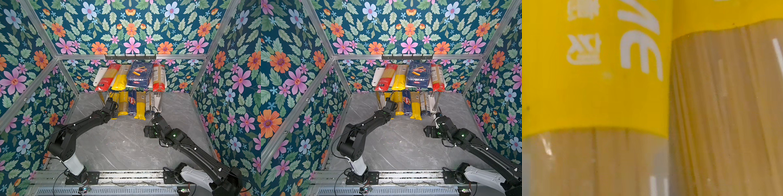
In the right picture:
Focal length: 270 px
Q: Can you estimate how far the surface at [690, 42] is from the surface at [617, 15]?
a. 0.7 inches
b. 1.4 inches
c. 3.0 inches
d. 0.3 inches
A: c. 3.0 inches
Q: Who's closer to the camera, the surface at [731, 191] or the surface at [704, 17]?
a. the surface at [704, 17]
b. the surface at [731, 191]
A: b. the surface at [731, 191]
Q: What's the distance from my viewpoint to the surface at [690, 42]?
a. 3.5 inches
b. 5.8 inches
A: b. 5.8 inches
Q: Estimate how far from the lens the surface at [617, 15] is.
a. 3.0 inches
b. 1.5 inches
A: a. 3.0 inches
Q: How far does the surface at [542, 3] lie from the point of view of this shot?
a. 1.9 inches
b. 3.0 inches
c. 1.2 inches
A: b. 3.0 inches
